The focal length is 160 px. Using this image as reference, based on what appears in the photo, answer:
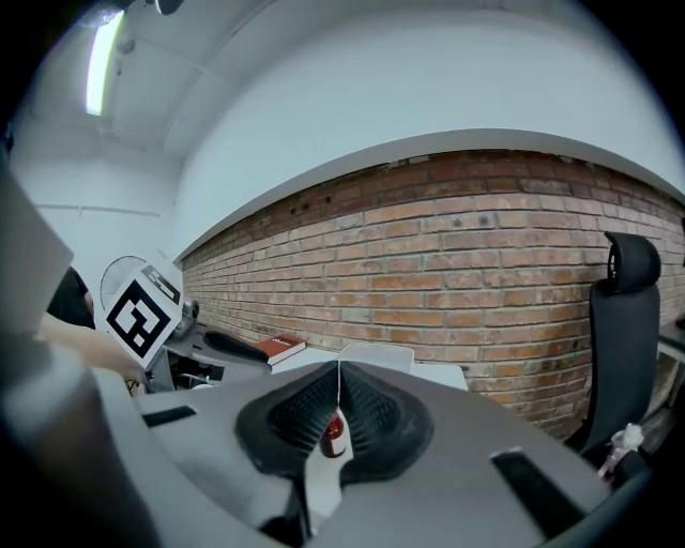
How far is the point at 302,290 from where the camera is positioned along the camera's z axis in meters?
0.668

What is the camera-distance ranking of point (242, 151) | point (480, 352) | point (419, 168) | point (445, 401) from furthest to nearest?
point (242, 151)
point (419, 168)
point (480, 352)
point (445, 401)

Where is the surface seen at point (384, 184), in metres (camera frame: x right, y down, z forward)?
(0.139, -0.311, 0.500)

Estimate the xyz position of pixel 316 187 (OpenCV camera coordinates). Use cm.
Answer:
(-11.5, -36.7, 62.1)

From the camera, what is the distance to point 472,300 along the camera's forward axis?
1.310 ft

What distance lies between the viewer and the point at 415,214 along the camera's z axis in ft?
1.525

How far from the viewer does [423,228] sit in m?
0.457

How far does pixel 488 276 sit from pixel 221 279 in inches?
57.58

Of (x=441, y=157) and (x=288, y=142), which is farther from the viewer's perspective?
(x=288, y=142)

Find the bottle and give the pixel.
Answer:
[331,436]

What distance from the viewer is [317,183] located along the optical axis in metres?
0.562

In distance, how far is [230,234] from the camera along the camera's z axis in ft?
3.075

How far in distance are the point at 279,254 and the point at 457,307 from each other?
73.3cm

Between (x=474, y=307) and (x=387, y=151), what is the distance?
525 millimetres

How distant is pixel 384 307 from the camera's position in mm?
520

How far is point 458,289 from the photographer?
1.371ft

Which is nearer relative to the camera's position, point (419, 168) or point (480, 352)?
point (480, 352)

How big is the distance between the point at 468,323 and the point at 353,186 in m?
0.596
